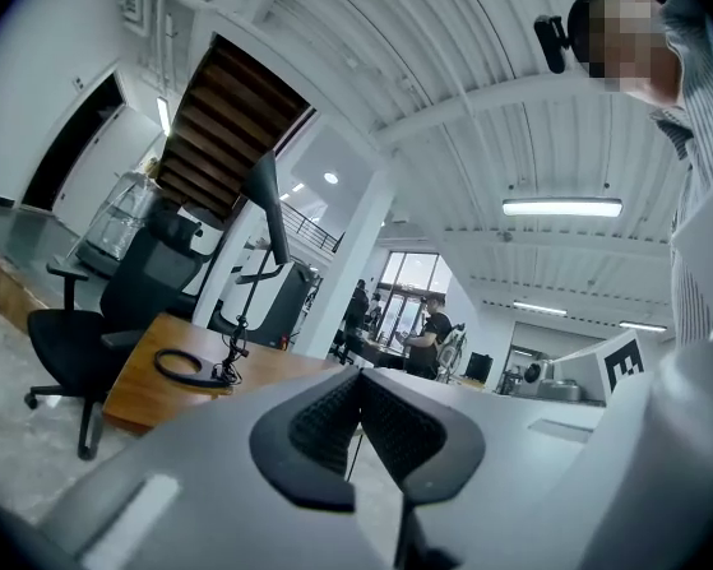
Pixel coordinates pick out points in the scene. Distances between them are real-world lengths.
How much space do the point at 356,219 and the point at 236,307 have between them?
1.403 meters

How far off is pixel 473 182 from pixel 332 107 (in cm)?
171.8

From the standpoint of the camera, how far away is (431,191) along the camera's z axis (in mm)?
2314

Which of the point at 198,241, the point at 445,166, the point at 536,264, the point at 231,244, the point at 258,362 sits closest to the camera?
the point at 258,362

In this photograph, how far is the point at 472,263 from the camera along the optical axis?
142.05 inches

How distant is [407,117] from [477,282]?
3.900 m

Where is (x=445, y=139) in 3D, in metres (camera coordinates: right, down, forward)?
(0.883, -1.428, 1.505)

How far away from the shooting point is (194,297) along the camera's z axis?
162.6 cm

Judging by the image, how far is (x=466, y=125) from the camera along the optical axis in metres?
1.267

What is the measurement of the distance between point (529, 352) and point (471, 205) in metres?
4.739

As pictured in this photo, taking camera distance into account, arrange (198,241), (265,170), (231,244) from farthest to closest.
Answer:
(198,241) > (231,244) > (265,170)

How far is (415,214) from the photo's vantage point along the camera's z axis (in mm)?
2538

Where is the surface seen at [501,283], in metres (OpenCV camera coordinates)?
(3.270, 0.000, 3.729)

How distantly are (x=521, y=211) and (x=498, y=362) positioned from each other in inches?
182.77

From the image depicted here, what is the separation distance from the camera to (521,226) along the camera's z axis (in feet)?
6.758

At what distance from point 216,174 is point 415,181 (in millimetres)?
2634

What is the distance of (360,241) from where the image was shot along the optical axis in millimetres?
1736

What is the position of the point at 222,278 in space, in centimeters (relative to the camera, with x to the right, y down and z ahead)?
(-95.8, -3.8, 121.8)

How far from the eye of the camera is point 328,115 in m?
1.450

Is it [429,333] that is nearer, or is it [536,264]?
[429,333]

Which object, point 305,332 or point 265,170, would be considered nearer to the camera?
point 265,170

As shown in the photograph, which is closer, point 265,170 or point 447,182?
point 265,170

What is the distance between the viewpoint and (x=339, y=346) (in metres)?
2.571
